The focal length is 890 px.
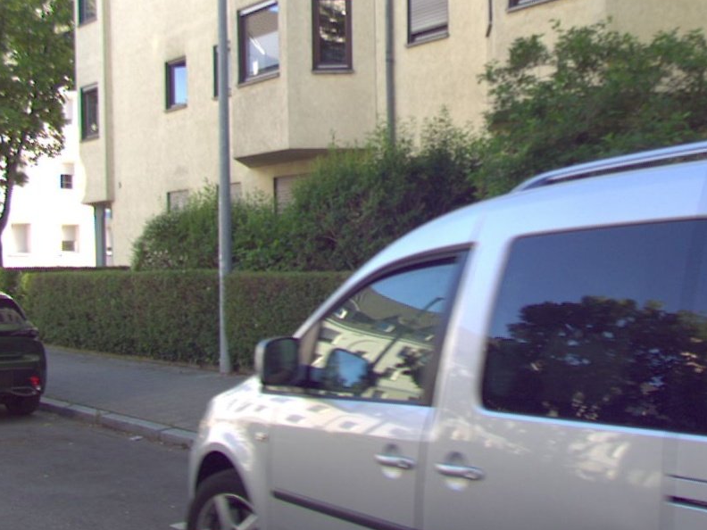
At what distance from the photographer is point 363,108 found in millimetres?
14297

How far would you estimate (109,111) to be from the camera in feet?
69.4

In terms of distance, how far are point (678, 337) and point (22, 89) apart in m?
23.0

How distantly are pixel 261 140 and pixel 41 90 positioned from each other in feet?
34.9

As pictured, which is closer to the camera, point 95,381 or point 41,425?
point 41,425

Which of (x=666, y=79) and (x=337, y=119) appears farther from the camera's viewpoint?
(x=337, y=119)

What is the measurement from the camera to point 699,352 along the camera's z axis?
2.26 m

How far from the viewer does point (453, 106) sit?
13021 mm

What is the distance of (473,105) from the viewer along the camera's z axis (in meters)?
12.7

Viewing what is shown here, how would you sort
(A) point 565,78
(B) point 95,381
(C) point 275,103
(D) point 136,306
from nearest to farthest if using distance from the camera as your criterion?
(A) point 565,78
(B) point 95,381
(D) point 136,306
(C) point 275,103

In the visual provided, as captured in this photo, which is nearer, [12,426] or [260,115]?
[12,426]

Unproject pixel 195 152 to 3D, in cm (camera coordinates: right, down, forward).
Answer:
(-320, -224, 1844)

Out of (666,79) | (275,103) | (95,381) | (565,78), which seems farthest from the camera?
(275,103)

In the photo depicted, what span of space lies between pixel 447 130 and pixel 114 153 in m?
11.9

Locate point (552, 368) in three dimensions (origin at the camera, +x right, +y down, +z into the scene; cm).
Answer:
(99, 49, 435)

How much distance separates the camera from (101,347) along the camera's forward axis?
14779 millimetres

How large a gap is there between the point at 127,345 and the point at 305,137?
4.24 metres

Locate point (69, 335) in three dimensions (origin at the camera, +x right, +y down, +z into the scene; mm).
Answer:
(-4895, 1188, 15779)

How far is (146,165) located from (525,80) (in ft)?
42.0

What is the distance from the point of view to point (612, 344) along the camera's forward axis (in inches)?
93.0

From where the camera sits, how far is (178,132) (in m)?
18.9

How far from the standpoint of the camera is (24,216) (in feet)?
142

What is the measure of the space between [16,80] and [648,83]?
771 inches
